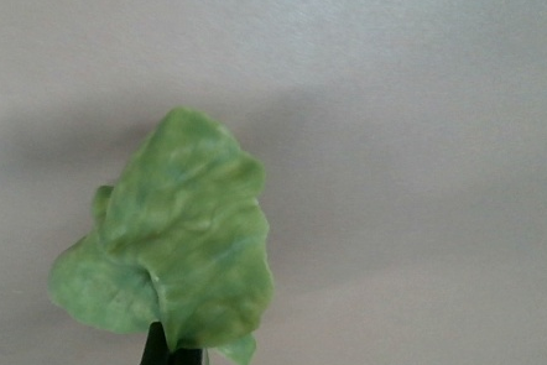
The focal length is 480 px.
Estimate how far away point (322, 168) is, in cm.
21.3
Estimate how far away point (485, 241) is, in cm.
21.9
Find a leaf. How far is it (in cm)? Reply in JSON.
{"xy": [175, 239], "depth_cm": 14.2}
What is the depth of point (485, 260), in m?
0.221
